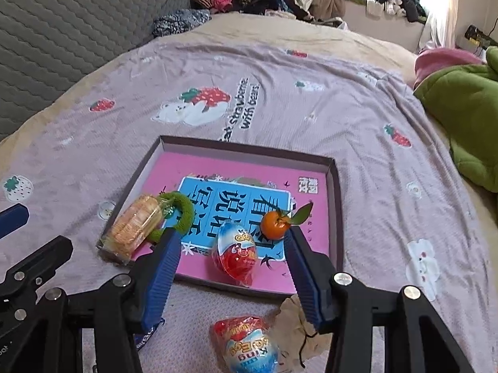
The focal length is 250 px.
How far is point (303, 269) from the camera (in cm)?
8.4
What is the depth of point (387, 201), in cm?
34.3
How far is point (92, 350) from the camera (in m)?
0.190
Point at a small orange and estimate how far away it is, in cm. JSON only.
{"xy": [275, 224], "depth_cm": 29.4}
